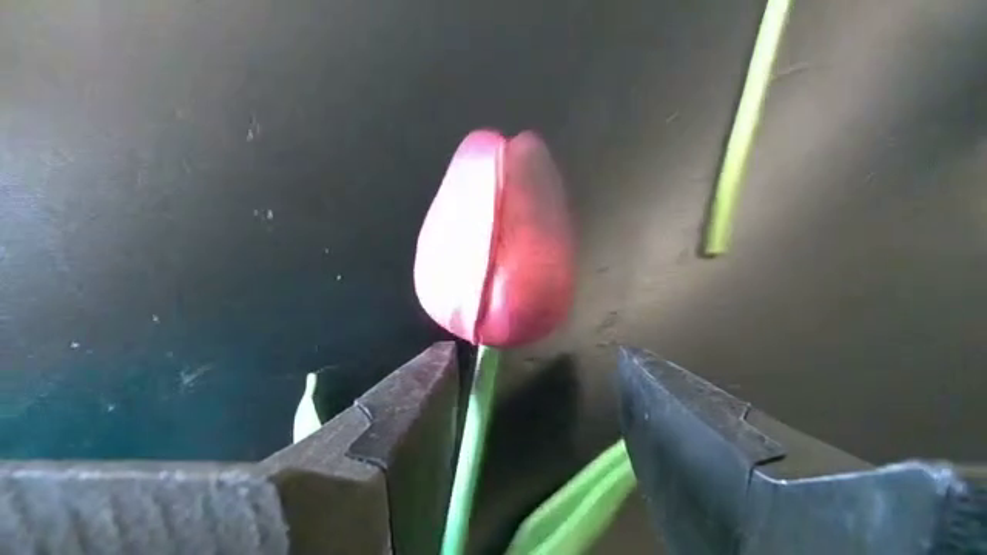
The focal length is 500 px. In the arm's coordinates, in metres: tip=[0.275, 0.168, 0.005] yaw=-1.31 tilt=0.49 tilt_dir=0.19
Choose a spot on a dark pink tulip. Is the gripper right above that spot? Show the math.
Dark pink tulip: pixel (494, 239)
Where the gripper would land: (536, 367)
Offset right in the image ≈ -0.011 m
Offset up in the image ≈ 0.024 m
Image right, in the arm's axes = (cos(yaw), sin(yaw)) = (cos(-1.31), sin(-1.31)) = (0.258, -0.966)
Image up, in the arm's axes = (-sin(yaw), cos(yaw)) = (0.966, 0.258)
Move = offset right × image right + offset up × image up = -0.011 × (0.258, -0.966) + 0.024 × (0.966, 0.258) = (0.020, 0.017) m
New position = tip + move = (0.275, 0.168) + (0.020, 0.017) = (0.295, 0.185) m
Length of the move = √(0.020² + 0.017²) = 0.026 m
Lined up (within 0.02 m)? 0.026 ≥ 0.02, so no
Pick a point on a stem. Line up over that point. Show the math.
Stem: pixel (468, 432)
Where the gripper would land: (536, 367)
Offset right in the image ≈ -0.016 m
Offset up in the image ≈ -0.015 m
Image right, in the arm's axes = (cos(yaw), sin(yaw)) = (cos(-1.31), sin(-1.31)) = (0.258, -0.966)
Image up, in the arm's axes = (-sin(yaw), cos(yaw)) = (0.966, 0.258)
Move = offset right × image right + offset up × image up = -0.016 × (0.258, -0.966) + (-0.015) × (0.966, 0.258) = (-0.019, 0.012) m
New position = tip + move = (0.275, 0.168) + (-0.019, 0.012) = (0.256, 0.180) m
Length of the move = √((-0.019)² + 0.012²) = 0.022 m
Already lined up (within 0.02 m)? 0.022 ≥ 0.02, so no
